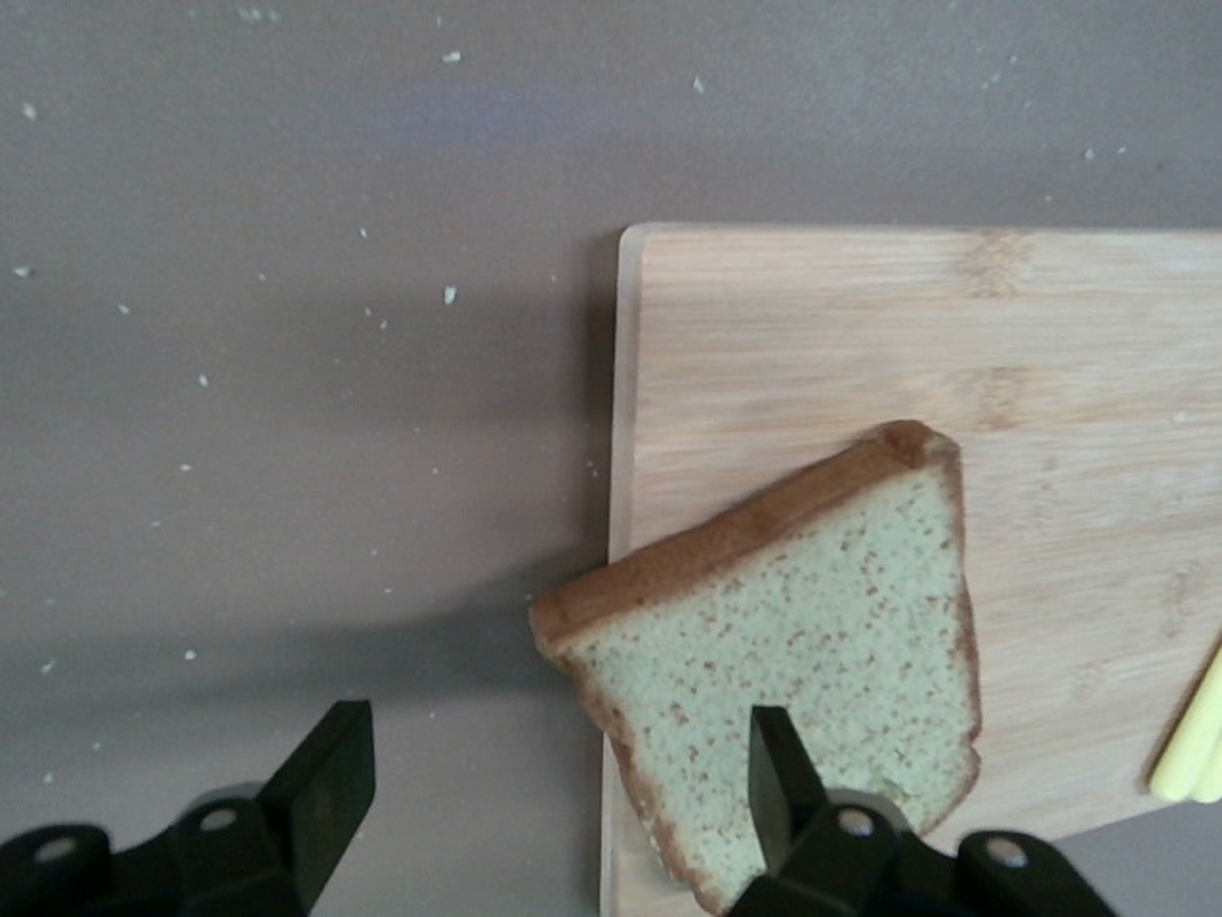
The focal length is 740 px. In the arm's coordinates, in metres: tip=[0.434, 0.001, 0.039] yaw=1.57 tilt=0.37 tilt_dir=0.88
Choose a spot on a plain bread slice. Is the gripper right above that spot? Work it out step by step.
Plain bread slice: pixel (802, 681)
Spot straight below the gripper: (527, 622)
Offset right in the image ≈ 0.069 m
Offset up in the image ≈ -0.012 m
Image right, in the arm's axes = (cos(yaw), sin(yaw)) = (cos(1.57), sin(1.57)) = (0.001, 1.000)
Image up, in the arm's axes = (-sin(yaw), cos(yaw)) = (-1.000, 0.001)
Move = offset right × image right + offset up × image up = 0.069 × (0.001, 1.000) + (-0.012) × (-1.000, 0.001) = (0.012, 0.069) m
Target = tip + move = (0.434, 0.001) + (0.012, 0.069) = (0.446, 0.070) m
Distance to move = √(0.012² + 0.069²) = 0.070 m
Lined up (within 0.02 m)? 0.070 ≥ 0.02, so no
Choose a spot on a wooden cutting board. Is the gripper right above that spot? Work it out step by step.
Wooden cutting board: pixel (1068, 423)
Spot straight below the gripper: (527, 622)
Offset right in the image ≈ 0.162 m
Offset up in the image ≈ 0.047 m
Image right, in the arm's axes = (cos(yaw), sin(yaw)) = (cos(1.57), sin(1.57)) = (0.001, 1.000)
Image up, in the arm's axes = (-sin(yaw), cos(yaw)) = (-1.000, 0.001)
Move = offset right × image right + offset up × image up = 0.162 × (0.001, 1.000) + 0.047 × (-1.000, 0.001) = (-0.047, 0.162) m
Target = tip + move = (0.434, 0.001) + (-0.047, 0.162) = (0.387, 0.163) m
Distance to move = √((-0.047)² + 0.162²) = 0.169 m
Lined up (within 0.02 m)? 0.169 ≥ 0.02, so no
